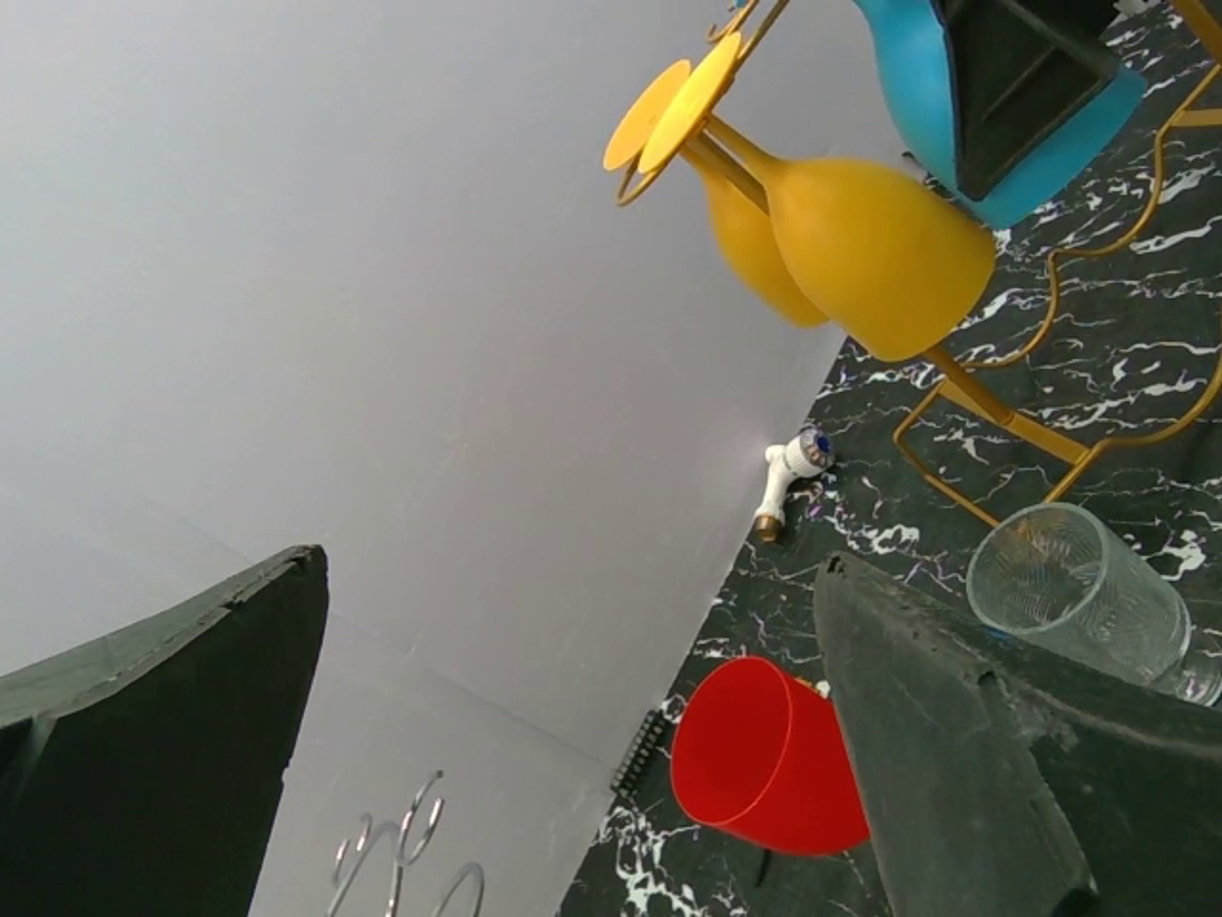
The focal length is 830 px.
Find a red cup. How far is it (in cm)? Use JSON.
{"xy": [728, 755], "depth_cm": 43.2}
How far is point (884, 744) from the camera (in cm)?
11.6
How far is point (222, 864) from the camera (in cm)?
10.7
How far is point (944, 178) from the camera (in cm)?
39.8
